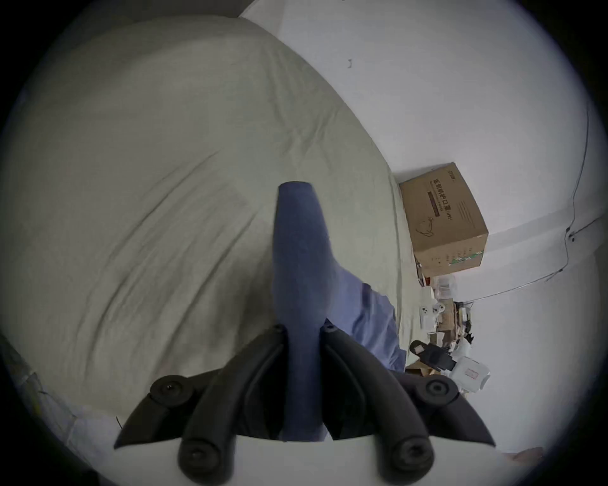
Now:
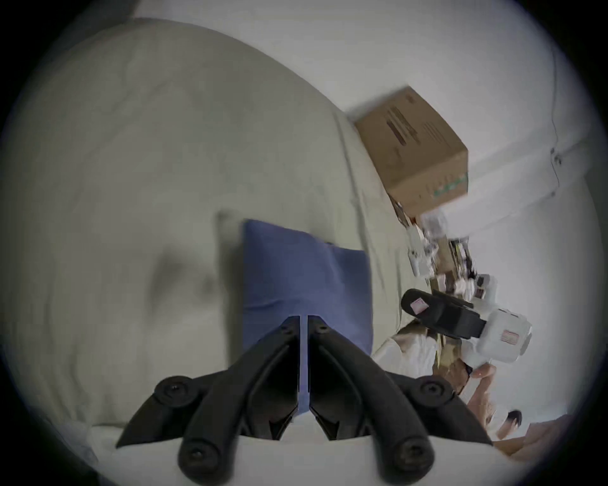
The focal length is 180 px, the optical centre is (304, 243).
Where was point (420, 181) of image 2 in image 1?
[443, 251]
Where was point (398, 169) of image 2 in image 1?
[428, 236]
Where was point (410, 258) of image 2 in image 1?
[421, 313]
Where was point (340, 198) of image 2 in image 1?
[390, 263]
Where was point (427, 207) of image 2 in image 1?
[443, 272]
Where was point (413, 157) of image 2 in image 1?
[442, 229]
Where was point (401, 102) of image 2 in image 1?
[444, 176]
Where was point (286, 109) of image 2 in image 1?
[366, 179]
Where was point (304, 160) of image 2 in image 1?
[376, 231]
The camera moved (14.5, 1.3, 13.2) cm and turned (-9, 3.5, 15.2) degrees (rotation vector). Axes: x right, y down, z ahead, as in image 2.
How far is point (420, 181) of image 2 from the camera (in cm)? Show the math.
In image 1: (443, 251)
Lens distortion: too large to triangulate
Estimated depth ≈ 76.4 cm
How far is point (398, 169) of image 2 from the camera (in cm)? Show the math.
In image 1: (428, 236)
Lens distortion: too large to triangulate
Estimated depth ≈ 79.5 cm
